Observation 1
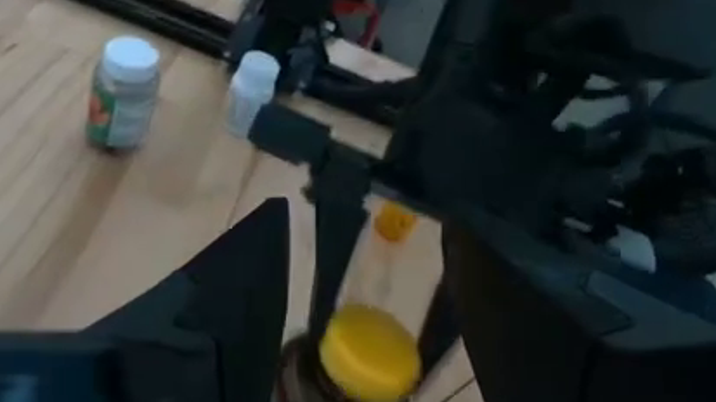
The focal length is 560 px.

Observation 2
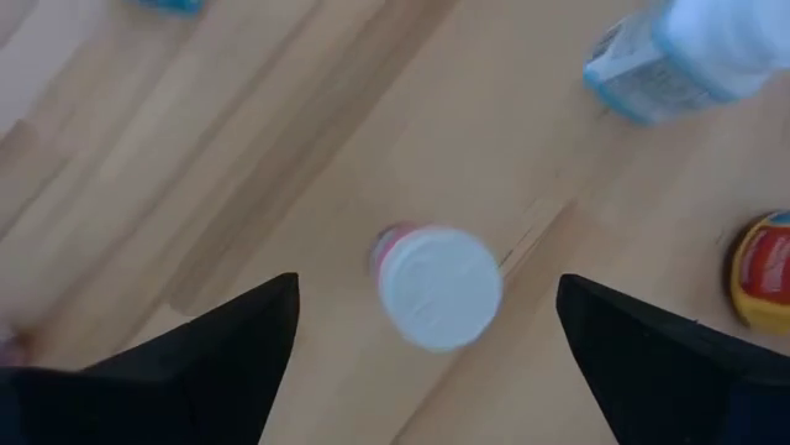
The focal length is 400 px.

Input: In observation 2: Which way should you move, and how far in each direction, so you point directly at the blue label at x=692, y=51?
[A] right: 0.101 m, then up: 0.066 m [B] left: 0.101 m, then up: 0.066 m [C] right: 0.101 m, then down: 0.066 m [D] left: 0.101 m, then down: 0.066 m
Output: A
